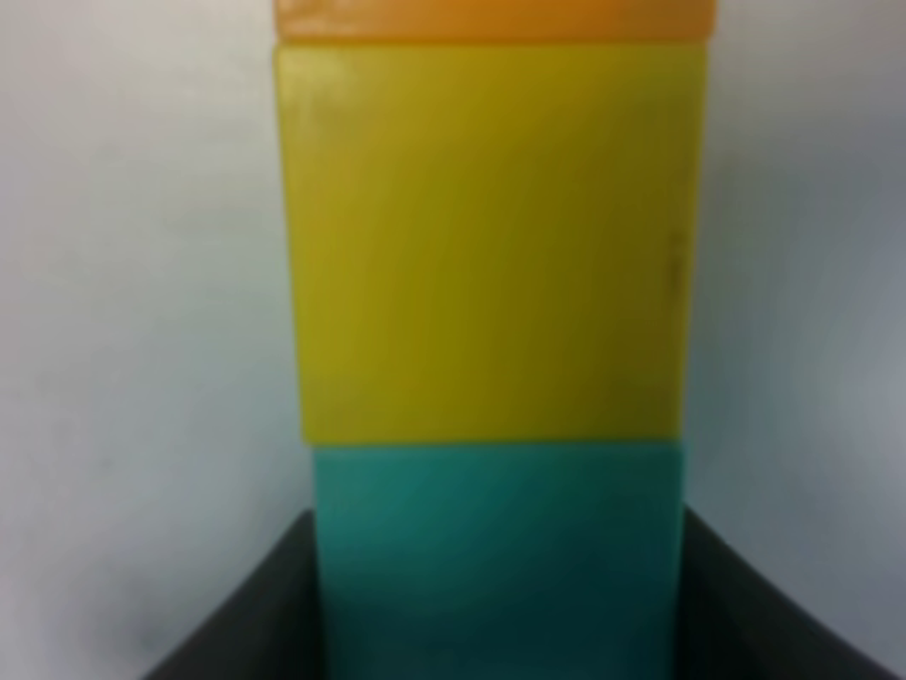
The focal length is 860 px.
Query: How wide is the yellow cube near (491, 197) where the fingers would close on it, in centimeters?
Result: 4.5 cm
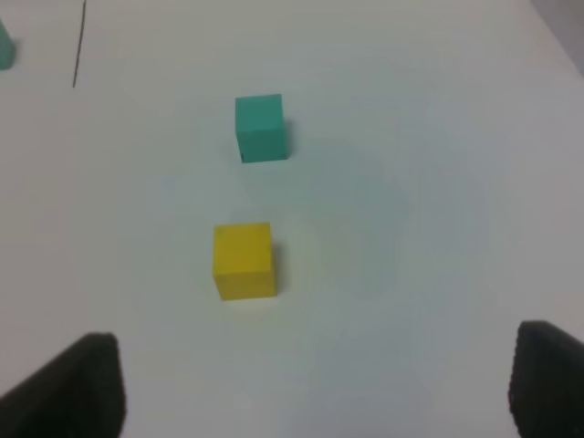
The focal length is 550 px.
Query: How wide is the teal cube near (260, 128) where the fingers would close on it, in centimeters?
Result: 3.7 cm
